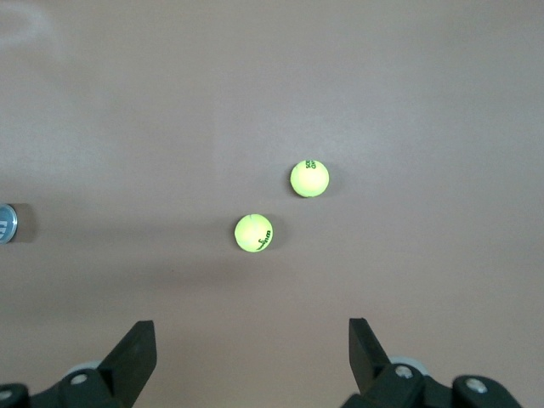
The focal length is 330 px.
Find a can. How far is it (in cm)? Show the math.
Pixel: (8, 216)
Edge pixels: (8, 205), (8, 241)
Size in pixels = 241 − 205 = 36 px
Real size ≈ 6.8 cm
Depth = focal length × real size / size in pixels = 330 × 6.8 / 36 = 62.3 cm
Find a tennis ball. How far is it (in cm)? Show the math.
Pixel: (253, 229)
Edge pixels: (253, 214), (253, 252)
Size in pixels = 252 − 214 = 38 px
Real size ≈ 6.6 cm
Depth = focal length × real size / size in pixels = 330 × 6.6 / 38 = 57.3 cm
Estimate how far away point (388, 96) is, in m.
0.606
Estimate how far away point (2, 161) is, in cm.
61.5
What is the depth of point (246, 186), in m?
0.622
